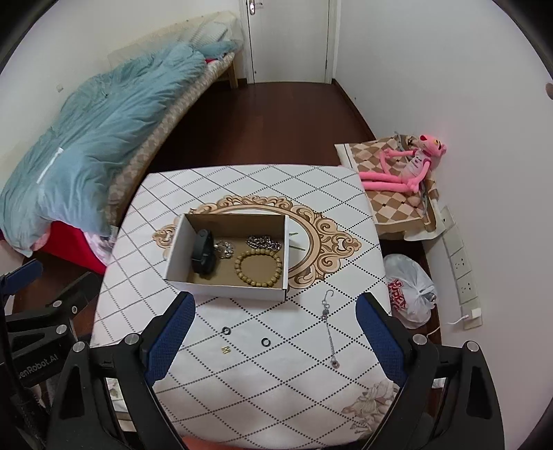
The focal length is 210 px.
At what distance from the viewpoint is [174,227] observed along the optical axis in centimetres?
41.2

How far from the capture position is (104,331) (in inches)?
11.44

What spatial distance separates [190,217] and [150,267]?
137 millimetres

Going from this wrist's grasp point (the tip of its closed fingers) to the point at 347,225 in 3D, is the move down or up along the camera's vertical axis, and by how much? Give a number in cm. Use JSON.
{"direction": "up", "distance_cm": 5.6}

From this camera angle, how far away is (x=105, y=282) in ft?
1.14

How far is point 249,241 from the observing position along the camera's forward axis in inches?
15.05

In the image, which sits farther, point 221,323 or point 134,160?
point 134,160

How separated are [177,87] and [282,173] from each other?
0.76 metres

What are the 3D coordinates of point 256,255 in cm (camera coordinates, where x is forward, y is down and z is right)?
(37.1, 3.5, -3.1)

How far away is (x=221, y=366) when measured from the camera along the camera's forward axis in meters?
0.28

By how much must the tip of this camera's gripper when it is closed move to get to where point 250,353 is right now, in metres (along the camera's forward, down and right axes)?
(0.158, 0.143, -0.039)

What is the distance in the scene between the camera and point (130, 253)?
1.251 ft

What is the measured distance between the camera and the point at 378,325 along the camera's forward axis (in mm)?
82

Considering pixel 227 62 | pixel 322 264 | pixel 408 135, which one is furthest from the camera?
pixel 227 62

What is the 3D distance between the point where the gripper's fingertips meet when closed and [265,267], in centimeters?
23.1

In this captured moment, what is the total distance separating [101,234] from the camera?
436 mm

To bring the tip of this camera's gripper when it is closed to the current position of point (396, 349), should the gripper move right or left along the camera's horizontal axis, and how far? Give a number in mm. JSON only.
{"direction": "right", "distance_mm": 47}

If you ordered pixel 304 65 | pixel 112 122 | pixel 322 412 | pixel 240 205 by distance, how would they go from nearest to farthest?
pixel 322 412
pixel 240 205
pixel 112 122
pixel 304 65

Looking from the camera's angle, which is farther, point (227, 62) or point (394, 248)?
point (227, 62)

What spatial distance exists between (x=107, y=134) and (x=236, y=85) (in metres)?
1.91

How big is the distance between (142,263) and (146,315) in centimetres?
10.9

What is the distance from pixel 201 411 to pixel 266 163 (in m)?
1.16

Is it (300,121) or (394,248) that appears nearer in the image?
(394,248)

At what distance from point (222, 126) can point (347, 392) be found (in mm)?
1653

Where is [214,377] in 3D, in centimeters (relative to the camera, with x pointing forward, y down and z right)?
(26.6, 21.8, -9.3)

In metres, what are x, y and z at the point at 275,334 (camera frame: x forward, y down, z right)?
(0.302, 0.151, 0.002)

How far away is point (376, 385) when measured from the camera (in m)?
0.24
